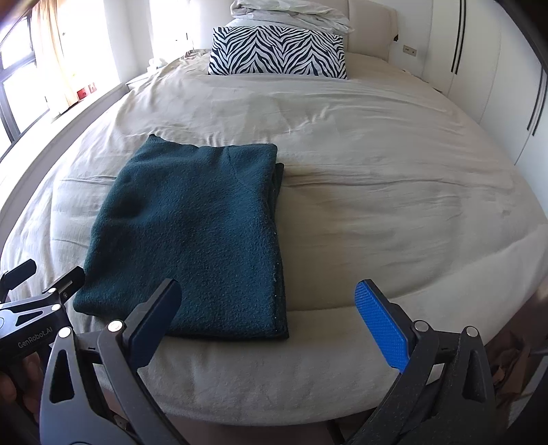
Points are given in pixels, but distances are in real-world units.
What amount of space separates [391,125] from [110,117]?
32.51 inches

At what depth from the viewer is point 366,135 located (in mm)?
371

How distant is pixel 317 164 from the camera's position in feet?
1.027

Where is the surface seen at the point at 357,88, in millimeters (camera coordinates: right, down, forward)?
(305, -454, 572)

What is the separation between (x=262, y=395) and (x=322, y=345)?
0.068 m

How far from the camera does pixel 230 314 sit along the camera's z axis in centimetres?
15.6

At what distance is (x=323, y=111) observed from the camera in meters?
0.431

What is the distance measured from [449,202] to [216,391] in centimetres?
41.7

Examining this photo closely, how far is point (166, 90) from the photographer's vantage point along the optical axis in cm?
59.6

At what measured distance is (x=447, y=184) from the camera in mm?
291

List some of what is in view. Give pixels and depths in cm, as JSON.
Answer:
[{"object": "beige cover", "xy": [393, 178], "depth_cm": 29.4}]

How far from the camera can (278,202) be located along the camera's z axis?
26.5 centimetres

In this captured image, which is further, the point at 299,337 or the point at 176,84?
the point at 176,84

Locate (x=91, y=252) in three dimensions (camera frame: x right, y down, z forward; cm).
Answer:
(-19.8, 3.5, 17.5)

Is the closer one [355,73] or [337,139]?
[337,139]

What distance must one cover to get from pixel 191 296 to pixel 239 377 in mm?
82

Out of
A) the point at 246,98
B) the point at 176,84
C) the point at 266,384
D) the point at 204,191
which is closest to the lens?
the point at 266,384

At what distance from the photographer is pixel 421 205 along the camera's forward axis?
0.848ft
